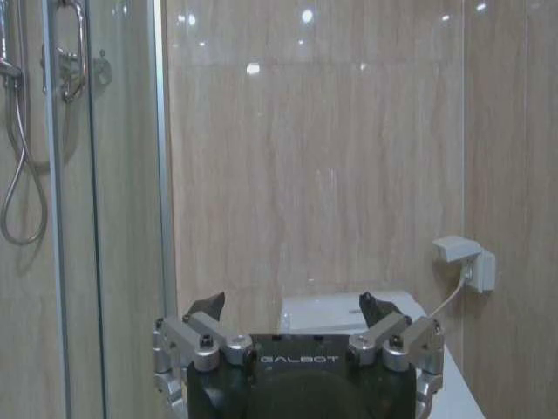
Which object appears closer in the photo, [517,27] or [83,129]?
[83,129]

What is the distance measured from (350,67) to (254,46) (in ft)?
1.173

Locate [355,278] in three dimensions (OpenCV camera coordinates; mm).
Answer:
(282, 182, 1056)

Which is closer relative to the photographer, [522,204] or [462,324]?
[522,204]

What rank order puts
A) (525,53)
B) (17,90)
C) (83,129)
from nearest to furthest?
(83,129)
(525,53)
(17,90)

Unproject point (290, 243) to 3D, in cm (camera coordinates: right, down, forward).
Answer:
(4.1, 8.1, 105.1)

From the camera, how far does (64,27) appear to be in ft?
1.940

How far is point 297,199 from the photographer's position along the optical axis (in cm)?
104.9

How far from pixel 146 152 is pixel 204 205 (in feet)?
0.792

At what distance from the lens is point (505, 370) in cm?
88.1

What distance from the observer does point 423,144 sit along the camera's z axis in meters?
1.050

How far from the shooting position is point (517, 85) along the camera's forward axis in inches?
32.48

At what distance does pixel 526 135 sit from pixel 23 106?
162.2cm

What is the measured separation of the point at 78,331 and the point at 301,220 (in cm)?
69.6

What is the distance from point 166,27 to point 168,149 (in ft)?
1.126

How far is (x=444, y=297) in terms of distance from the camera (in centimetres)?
105.9

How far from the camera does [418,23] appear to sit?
1.034 metres

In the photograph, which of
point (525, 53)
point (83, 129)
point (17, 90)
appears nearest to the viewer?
point (83, 129)

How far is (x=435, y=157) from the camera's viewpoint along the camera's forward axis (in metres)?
1.052

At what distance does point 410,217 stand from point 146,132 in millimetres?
952

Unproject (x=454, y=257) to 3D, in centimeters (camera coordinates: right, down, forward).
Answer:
(58.0, 10.9, 93.0)

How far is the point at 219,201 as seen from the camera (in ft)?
3.444

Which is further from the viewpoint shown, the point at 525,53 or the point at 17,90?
the point at 17,90
